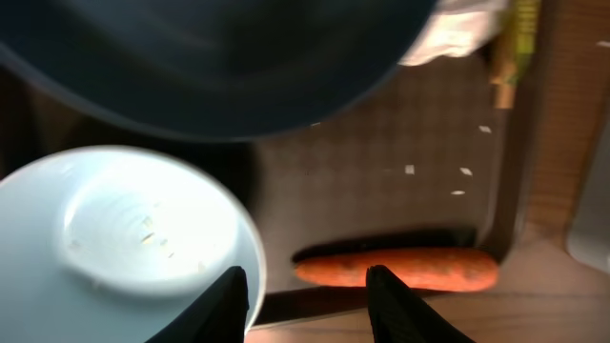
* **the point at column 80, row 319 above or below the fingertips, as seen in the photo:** below
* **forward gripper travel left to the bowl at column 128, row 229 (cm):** 6.7
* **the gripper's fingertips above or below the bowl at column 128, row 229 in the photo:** below
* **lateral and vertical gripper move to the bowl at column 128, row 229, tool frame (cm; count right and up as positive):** [-9.8, -3.0]
